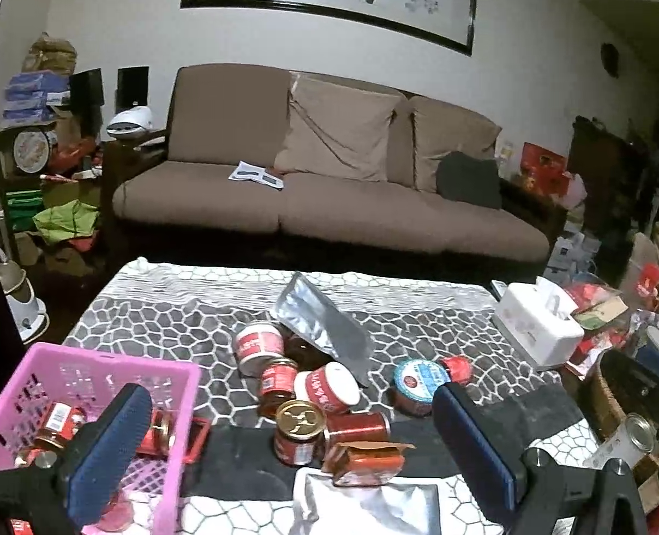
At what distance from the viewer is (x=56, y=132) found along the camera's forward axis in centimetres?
115.8

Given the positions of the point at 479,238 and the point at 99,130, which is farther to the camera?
the point at 99,130

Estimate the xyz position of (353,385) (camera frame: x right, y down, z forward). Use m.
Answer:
(0.031, 0.140, 0.386)

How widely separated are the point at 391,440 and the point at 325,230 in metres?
0.864

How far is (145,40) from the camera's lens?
1.338 m

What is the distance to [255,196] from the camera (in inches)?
45.02

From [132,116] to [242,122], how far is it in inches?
22.17

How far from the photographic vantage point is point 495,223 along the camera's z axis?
4.604ft

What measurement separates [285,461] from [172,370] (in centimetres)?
15.1

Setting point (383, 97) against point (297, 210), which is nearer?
point (297, 210)

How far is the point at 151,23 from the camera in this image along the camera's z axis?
4.269 ft

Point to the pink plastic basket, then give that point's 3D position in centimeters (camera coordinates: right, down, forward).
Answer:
[97, 366], at (-23.5, 9.9, 27.4)

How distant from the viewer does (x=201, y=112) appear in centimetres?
144.7

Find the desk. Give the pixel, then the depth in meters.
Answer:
(162, 317), 0.487 meters

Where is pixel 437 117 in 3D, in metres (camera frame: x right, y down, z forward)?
(0.586, -0.797, 1.612)

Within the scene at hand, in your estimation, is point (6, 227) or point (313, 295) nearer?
point (313, 295)

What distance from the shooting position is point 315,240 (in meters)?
1.181

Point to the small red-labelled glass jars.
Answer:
[301,429]

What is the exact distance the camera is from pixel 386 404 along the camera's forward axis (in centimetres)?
41.9

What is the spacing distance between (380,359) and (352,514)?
0.254 m
